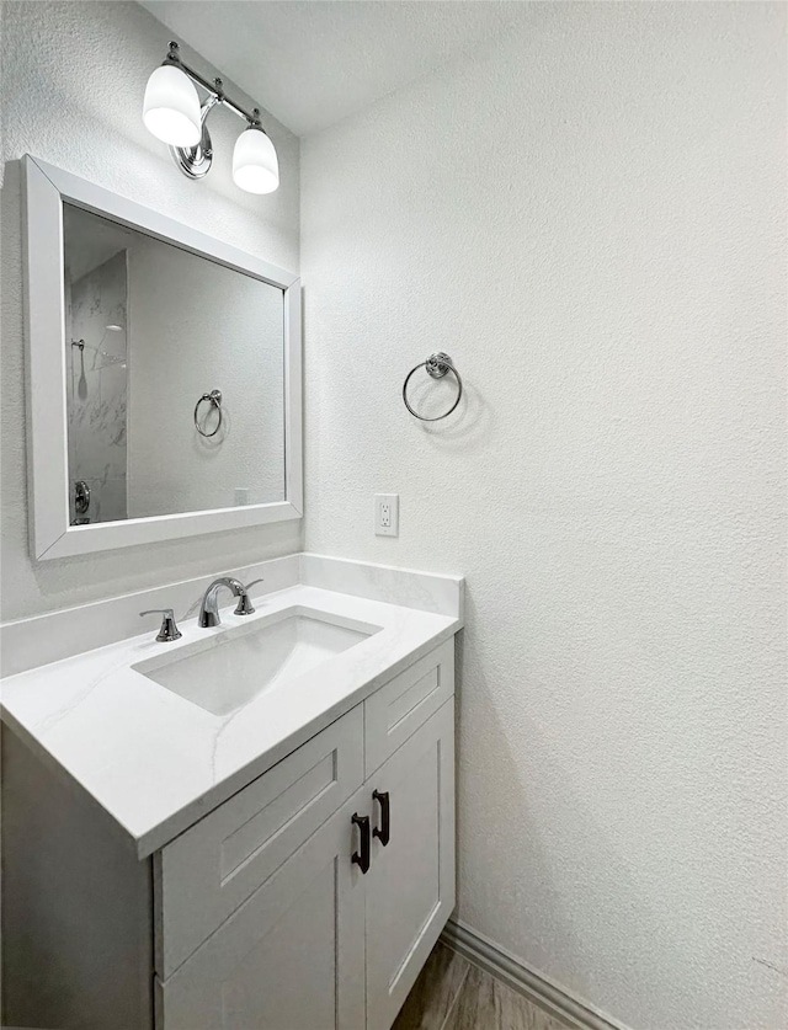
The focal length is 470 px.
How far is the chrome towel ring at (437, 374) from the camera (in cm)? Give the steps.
Edge pixels: (433, 353), (433, 424)
Actual size ≈ 18.1 cm
Size in pixels = 424 - 353 = 71 px
Depth = focal length * actual size / size in pixels = 470 * 18.1 / 71 = 119.8 cm
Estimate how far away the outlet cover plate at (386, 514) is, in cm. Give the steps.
Edge pixels: (386, 494), (386, 537)
Actual size ≈ 12.3 cm
Size in pixels = 537 - 494 = 43 px
Depth = focal length * actual size / size in pixels = 470 * 12.3 / 43 = 134.4 cm
